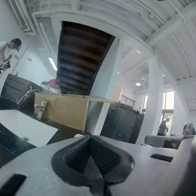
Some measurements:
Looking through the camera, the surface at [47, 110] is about 53.3 cm away.
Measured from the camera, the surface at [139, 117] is 121.4 cm away.
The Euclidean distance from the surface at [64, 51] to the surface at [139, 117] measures 252.3 cm.
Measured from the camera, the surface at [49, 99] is 53.9 cm away.
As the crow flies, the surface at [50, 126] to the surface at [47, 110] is 18.3 cm.
